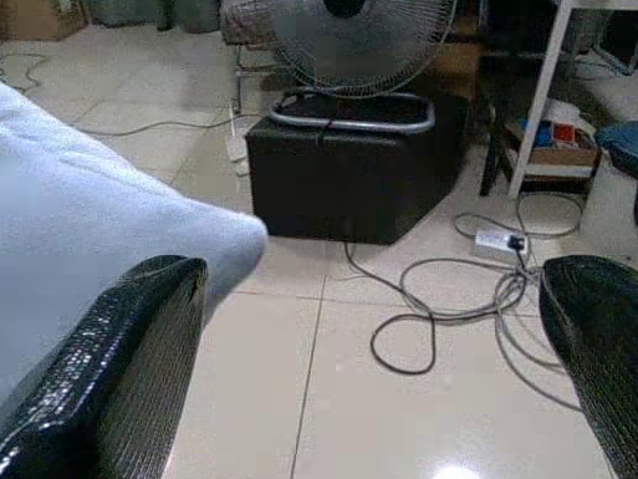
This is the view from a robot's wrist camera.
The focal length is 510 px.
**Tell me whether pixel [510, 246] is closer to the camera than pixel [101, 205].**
no

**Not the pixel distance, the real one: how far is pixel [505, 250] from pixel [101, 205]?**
1161 millimeters

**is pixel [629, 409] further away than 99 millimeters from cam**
no

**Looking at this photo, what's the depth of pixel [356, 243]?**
1300 millimeters

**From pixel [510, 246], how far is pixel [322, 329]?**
514 millimeters

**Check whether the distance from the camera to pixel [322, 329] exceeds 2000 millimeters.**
no

